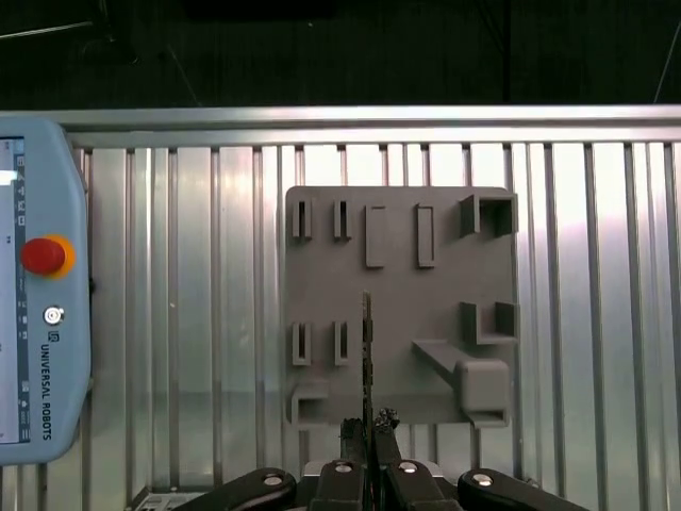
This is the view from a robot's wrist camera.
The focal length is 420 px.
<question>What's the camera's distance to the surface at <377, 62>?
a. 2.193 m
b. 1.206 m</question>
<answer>b. 1.206 m</answer>
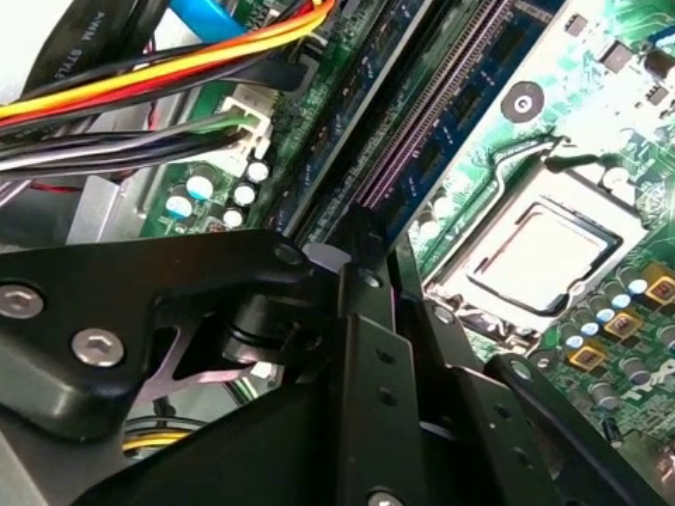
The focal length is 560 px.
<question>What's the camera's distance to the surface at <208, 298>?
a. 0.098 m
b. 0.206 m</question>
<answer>a. 0.098 m</answer>
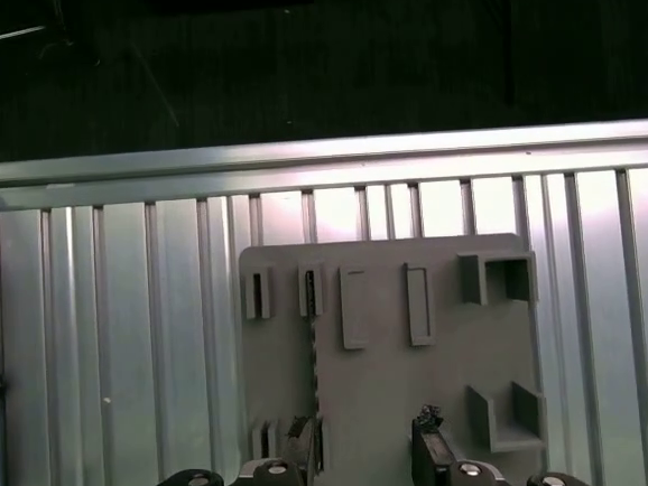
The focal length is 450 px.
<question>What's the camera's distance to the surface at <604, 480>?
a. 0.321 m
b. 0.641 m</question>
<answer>a. 0.321 m</answer>
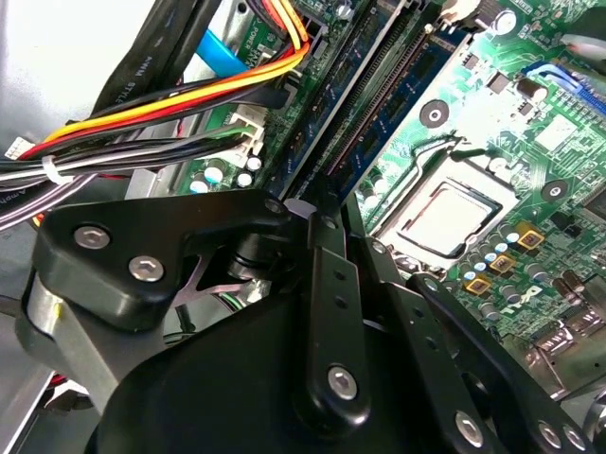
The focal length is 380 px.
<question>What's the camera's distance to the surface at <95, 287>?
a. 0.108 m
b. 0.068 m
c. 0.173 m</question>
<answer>b. 0.068 m</answer>
